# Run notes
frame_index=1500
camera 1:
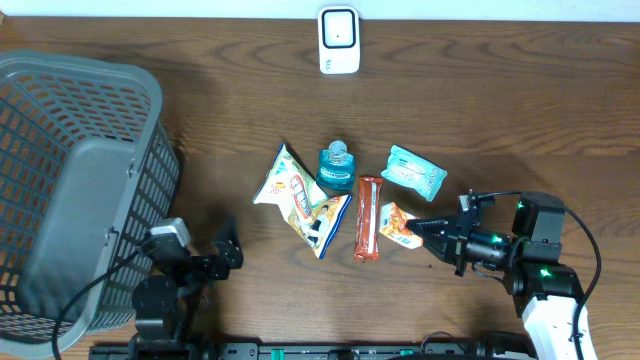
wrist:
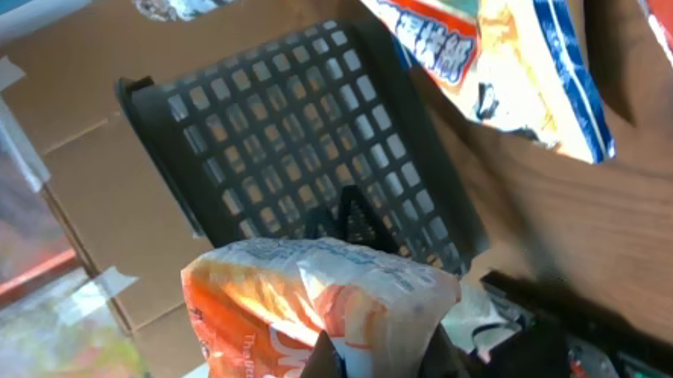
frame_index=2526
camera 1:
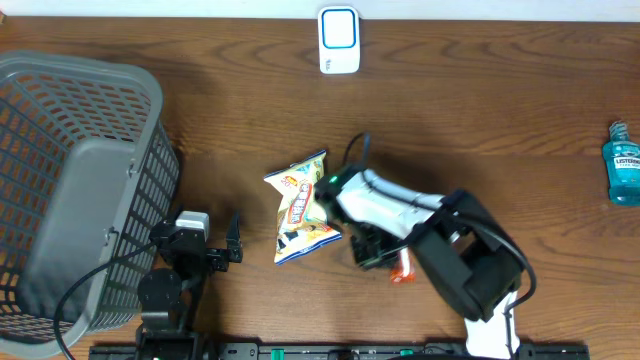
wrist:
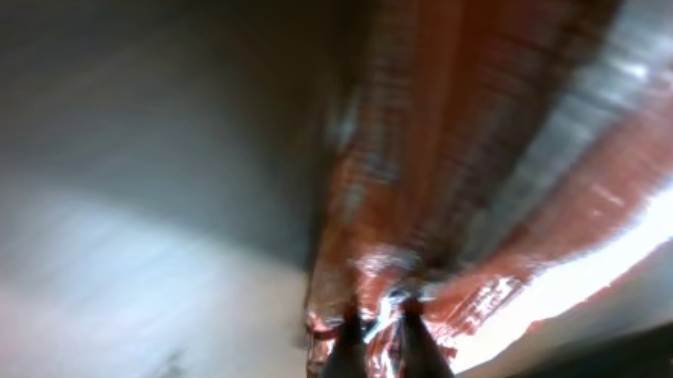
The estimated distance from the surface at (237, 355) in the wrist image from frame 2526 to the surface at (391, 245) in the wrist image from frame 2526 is 43 mm.
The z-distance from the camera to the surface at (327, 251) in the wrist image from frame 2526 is 88 mm.
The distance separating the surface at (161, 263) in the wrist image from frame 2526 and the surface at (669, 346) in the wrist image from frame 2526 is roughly 341 mm.
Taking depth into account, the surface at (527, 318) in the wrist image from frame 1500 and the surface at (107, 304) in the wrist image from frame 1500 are 734 mm apart.
